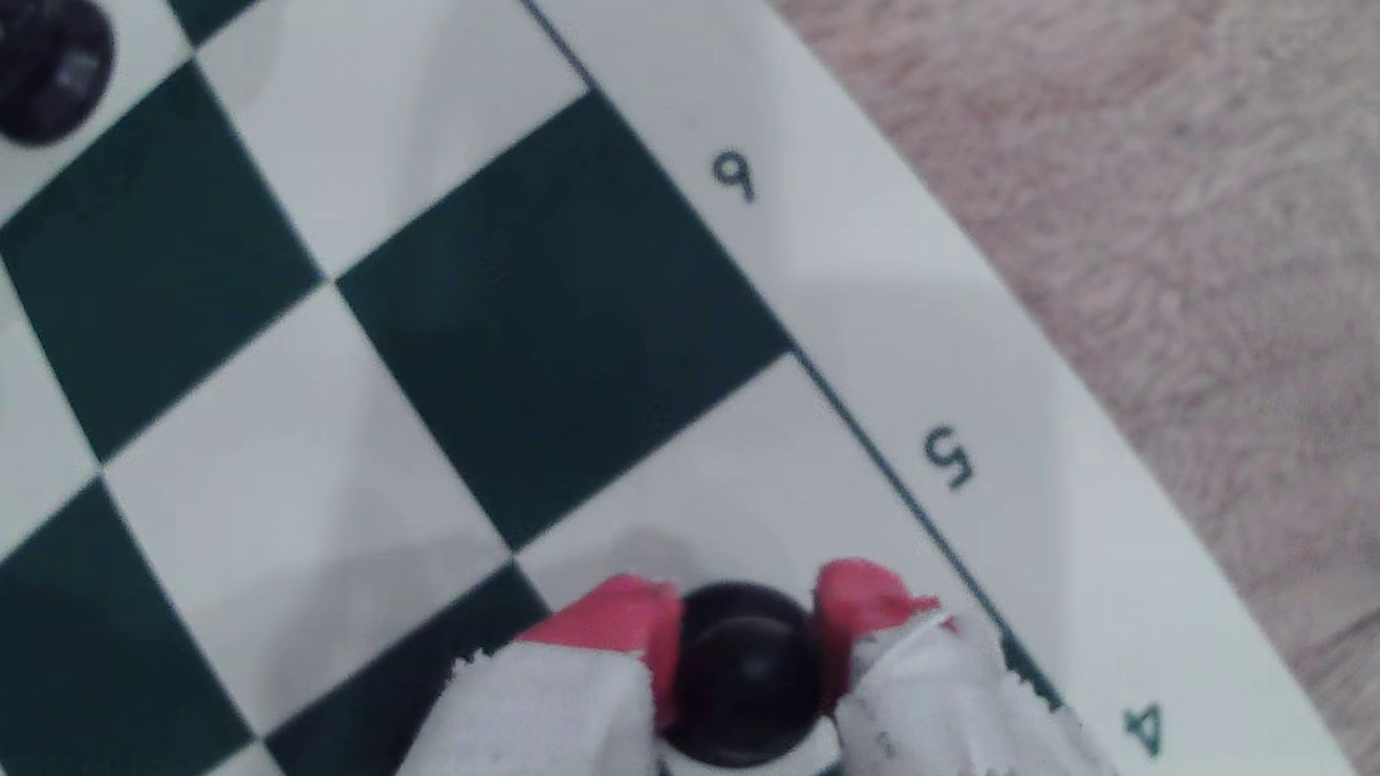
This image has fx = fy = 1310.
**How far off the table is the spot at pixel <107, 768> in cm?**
0.0

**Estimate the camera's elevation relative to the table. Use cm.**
13.7

